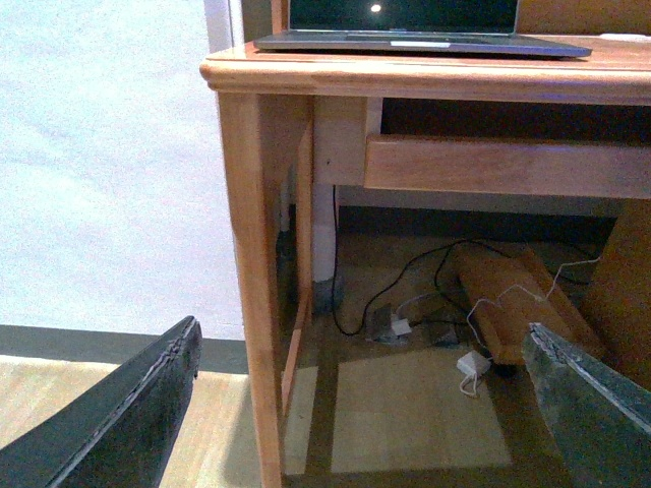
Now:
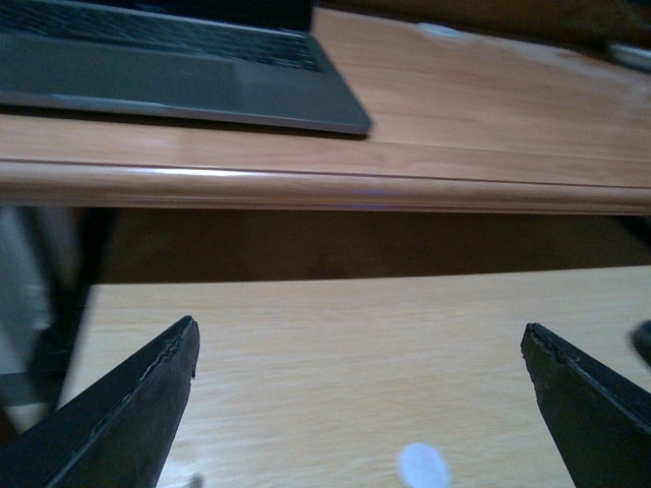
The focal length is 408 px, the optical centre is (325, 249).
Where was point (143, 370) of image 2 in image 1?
on the gripper
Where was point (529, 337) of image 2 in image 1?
on the gripper
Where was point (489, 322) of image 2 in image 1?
out of view
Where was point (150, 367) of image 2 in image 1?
on the gripper
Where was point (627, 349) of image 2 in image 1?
out of view
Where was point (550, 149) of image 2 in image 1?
out of view
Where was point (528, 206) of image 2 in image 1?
out of view
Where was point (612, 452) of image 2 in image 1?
on the gripper
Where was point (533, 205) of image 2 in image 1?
out of view
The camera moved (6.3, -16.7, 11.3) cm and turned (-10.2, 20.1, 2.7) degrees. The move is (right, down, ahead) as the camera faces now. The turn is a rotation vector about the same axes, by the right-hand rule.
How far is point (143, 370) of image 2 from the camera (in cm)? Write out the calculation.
In image 1: it moves with the camera, so can't triangulate
Depth ~ 7.7 cm
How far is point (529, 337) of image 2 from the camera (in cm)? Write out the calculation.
In image 1: it moves with the camera, so can't triangulate
Depth ~ 10.0 cm
